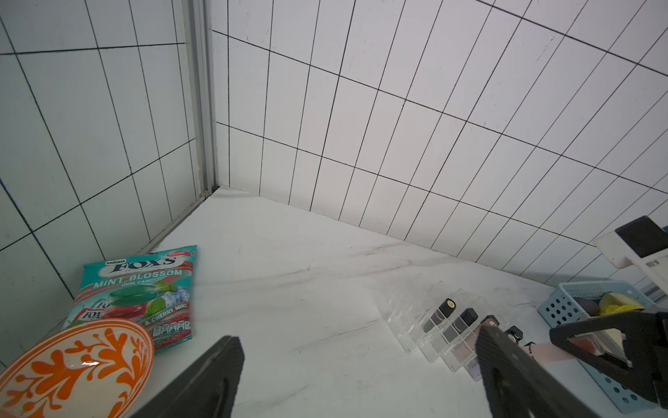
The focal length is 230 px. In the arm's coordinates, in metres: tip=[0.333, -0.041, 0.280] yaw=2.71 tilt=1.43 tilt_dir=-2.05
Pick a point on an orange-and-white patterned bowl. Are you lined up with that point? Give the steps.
Orange-and-white patterned bowl: at (72, 361)
Where the gripper would land, going straight down: below the picture
Gap right in the picture ≈ -0.225 m
Gap up in the picture ≈ 0.067 m
Picture right, in the arm's axes = (cos(yaw), sin(yaw)) = (cos(2.71), sin(2.71)) = (-0.908, 0.418)
Picture up, in the arm's axes = (-sin(yaw), cos(yaw)) = (-0.418, -0.908)
Move = gap right × picture right + gap up × picture up = -0.225 × (-0.908, 0.418) + 0.067 × (-0.418, -0.908) = (0.176, -0.155) m
Target = tip + move = (0.333, -0.041) + (0.176, -0.155) = (0.509, -0.196) m
Distance to move = √(0.176² + (-0.155)²) = 0.235 m
Lined up (within 0.02 m)? 0.235 ≥ 0.02, so no
